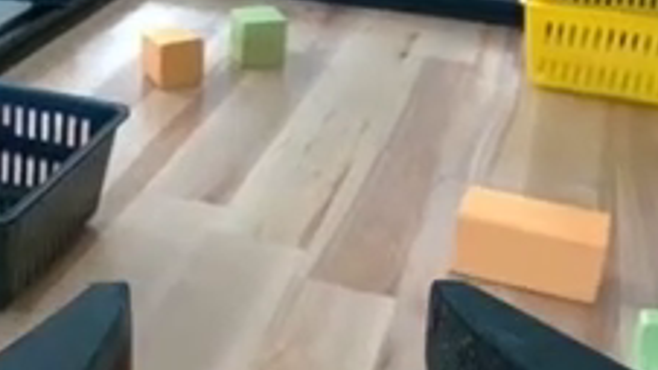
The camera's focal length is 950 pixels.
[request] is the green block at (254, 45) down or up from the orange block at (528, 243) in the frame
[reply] up
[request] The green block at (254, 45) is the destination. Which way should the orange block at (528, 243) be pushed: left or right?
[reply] left
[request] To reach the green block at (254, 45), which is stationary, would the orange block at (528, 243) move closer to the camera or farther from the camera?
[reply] farther
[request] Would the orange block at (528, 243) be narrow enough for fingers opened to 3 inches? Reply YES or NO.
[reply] YES
